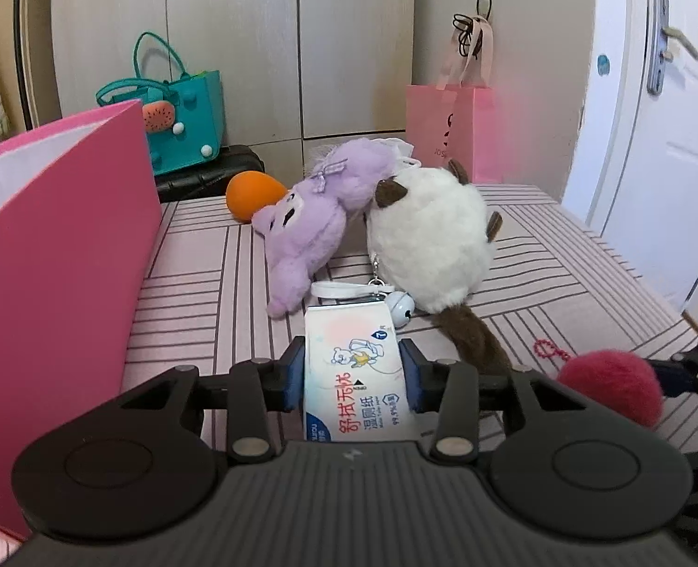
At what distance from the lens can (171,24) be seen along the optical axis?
61.6 centimetres

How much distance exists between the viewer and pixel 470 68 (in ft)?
2.071

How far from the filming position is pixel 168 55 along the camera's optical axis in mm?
667

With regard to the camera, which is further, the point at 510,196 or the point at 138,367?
the point at 510,196

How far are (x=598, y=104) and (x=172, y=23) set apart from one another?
961mm

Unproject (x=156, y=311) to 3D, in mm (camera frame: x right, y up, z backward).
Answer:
(-119, -19, -191)

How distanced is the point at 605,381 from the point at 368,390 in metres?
0.103

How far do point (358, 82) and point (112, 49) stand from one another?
2.346 feet

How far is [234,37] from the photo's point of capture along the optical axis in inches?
27.59

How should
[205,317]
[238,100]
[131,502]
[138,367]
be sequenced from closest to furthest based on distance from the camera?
[131,502], [138,367], [205,317], [238,100]

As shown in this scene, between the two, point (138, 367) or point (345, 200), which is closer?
point (138, 367)

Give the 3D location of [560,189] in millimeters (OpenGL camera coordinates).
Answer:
(368, 158, -508)

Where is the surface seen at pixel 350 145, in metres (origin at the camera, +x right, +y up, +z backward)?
(0.001, 0.087, -0.208)

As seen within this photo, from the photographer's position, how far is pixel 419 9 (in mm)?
803

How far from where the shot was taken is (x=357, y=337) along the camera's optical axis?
0.149 meters

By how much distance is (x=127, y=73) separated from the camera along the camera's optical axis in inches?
25.48

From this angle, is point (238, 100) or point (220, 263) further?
point (238, 100)

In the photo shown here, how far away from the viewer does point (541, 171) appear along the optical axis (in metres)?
0.542

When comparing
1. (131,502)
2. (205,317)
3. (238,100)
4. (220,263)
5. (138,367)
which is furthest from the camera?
(238,100)

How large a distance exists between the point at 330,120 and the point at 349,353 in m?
0.947

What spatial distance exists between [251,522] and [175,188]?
793 millimetres

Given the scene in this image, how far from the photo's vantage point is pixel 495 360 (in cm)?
15.8

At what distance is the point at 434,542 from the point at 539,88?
0.677 m
